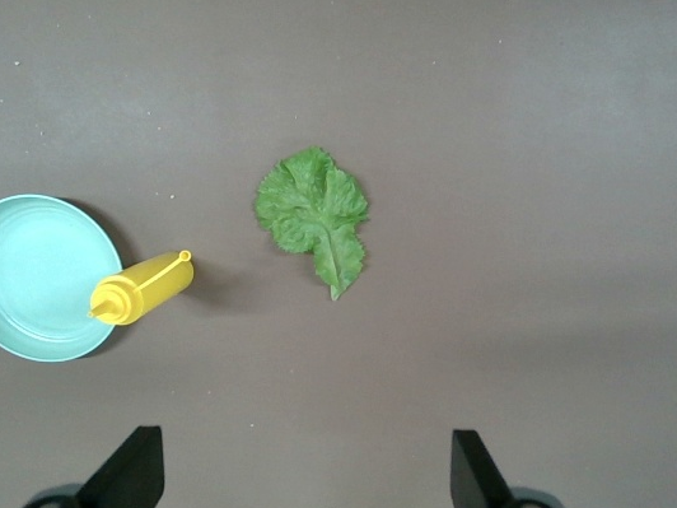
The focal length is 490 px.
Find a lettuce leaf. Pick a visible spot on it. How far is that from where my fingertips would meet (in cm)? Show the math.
Where the fingertips would meet: at (311, 441), depth ≈ 16.4 cm
Lettuce leaf: at (311, 203), depth ≈ 54.8 cm
Ahead = object depth - fingertip depth = 54.8 - 16.4 = 38.4 cm
Right of the fingertips ≈ -2.6 cm
Down from the fingertips ≈ -12.5 cm
Distance = sqrt(ahead^2 + right^2 + down^2) = sqrt(38.4^2 + (-2.6)^2 + (-12.5)^2) = 40.5 cm
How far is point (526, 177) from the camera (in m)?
0.545
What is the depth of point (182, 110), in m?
0.548
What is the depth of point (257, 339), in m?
0.593
